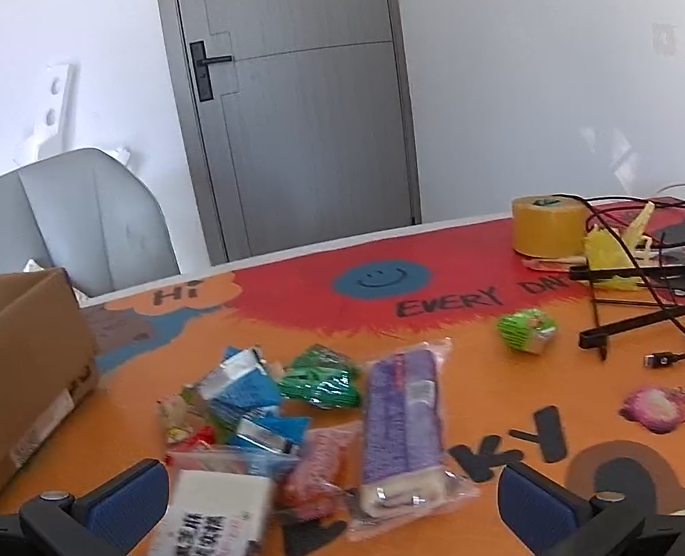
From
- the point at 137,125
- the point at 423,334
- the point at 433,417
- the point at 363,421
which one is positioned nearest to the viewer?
the point at 433,417

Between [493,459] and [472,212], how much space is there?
56.12 inches

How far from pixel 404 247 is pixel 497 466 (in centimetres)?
34.4

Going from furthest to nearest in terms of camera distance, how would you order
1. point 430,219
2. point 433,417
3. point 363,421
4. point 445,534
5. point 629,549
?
point 430,219, point 363,421, point 433,417, point 445,534, point 629,549

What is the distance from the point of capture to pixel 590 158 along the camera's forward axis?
950 millimetres

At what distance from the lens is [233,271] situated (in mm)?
564

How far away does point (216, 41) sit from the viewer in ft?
5.580

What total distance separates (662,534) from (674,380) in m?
0.280

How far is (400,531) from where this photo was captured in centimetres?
22.3

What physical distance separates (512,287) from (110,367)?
1.173 feet

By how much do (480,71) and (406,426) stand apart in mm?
1305

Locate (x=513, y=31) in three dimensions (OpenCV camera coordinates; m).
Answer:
(0.408, -0.605, 1.107)

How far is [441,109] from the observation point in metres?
1.655

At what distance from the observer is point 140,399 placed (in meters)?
0.353

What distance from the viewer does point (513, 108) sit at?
120.8cm

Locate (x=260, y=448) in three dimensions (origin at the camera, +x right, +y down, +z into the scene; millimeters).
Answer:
(-41, 86, 249)

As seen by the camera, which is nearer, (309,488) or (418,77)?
(309,488)

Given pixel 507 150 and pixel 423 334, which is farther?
pixel 507 150

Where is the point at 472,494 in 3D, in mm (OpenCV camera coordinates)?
(60, 97, 216)

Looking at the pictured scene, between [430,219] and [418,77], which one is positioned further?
[430,219]

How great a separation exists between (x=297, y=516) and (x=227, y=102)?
5.846 feet

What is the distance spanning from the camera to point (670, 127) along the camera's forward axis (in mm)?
703

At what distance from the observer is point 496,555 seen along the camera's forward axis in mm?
201
